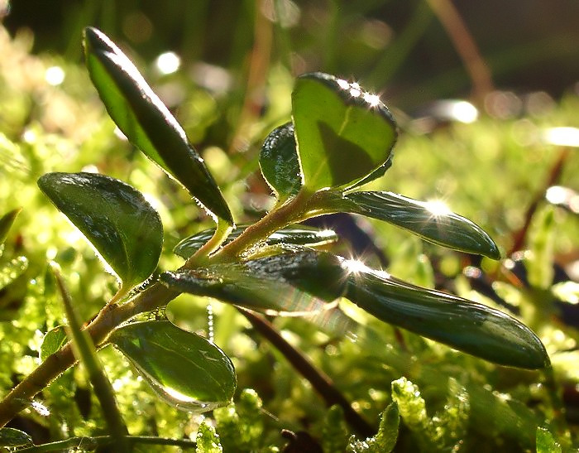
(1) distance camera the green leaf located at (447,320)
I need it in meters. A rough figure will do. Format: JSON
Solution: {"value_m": 0.07}
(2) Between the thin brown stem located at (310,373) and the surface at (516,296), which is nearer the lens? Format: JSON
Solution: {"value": "thin brown stem located at (310,373)"}
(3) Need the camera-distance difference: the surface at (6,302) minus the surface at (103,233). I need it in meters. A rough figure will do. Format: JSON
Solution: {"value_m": 0.03}
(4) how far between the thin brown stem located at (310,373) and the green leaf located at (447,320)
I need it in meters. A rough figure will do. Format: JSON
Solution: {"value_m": 0.04}
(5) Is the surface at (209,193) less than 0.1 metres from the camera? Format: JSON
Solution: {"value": true}
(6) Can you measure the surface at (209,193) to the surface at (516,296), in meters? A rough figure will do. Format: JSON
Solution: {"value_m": 0.07}
